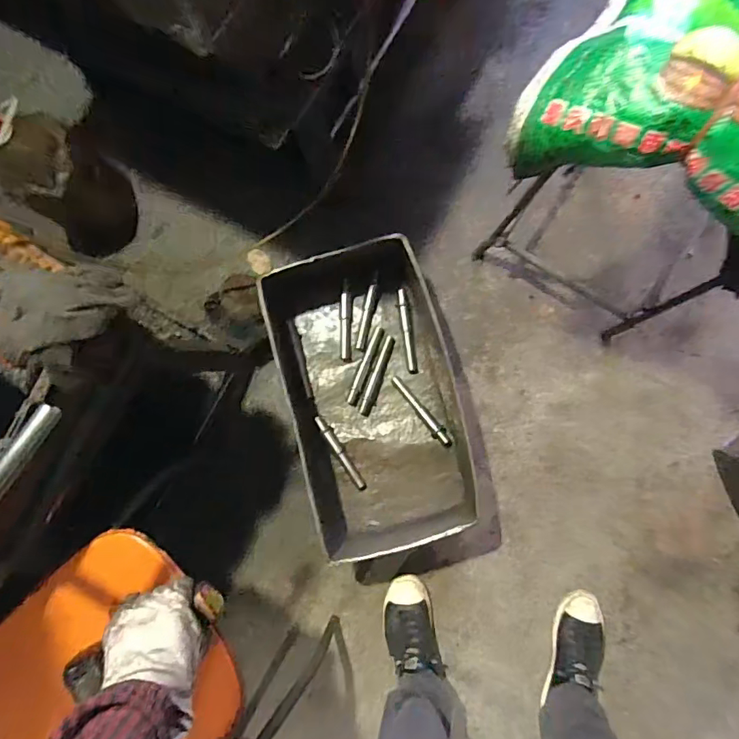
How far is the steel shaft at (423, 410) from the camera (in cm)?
106.7
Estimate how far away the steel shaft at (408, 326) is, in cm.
108.3
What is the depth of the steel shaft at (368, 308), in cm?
108.8
